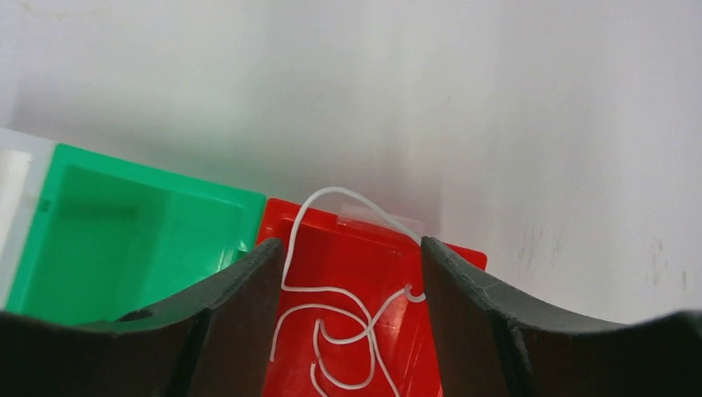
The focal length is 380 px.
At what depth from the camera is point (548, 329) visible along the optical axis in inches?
2.28

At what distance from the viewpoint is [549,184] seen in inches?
10.66

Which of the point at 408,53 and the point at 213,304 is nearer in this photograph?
the point at 213,304

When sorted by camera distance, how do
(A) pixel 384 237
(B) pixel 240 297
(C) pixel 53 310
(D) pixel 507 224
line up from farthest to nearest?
(D) pixel 507 224, (C) pixel 53 310, (A) pixel 384 237, (B) pixel 240 297

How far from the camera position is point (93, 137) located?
28.4 centimetres

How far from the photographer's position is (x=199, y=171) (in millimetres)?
280

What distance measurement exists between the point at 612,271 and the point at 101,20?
0.429 m

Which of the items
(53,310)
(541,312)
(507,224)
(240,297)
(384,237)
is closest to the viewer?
(541,312)

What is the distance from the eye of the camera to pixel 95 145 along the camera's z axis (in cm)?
28.4

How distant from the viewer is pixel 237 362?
0.307 ft

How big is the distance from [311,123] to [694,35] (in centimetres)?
29.3

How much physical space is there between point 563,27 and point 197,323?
321 millimetres

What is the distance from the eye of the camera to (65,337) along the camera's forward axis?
0.139 ft

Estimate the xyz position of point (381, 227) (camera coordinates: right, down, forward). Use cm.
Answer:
(1.6, 1.5, 19.7)

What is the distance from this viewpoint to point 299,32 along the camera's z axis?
286 mm

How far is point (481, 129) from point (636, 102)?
11.7 cm

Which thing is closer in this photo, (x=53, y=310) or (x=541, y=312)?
(x=541, y=312)

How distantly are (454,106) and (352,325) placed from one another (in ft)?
0.578

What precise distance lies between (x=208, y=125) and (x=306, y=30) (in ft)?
0.342

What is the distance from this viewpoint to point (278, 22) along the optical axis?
0.287m

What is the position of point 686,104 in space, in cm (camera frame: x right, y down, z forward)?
(24.8, -7.0, 27.3)

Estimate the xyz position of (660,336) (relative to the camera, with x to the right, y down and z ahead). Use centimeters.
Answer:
(3.2, 1.4, 3.7)

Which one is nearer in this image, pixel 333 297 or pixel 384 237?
pixel 384 237
